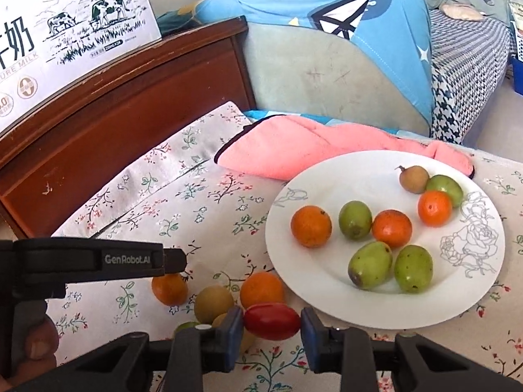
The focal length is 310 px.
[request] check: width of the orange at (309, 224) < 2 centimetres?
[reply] No.
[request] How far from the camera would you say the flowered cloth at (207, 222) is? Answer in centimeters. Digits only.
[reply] 30.8
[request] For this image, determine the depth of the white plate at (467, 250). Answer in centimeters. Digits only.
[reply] 20.4
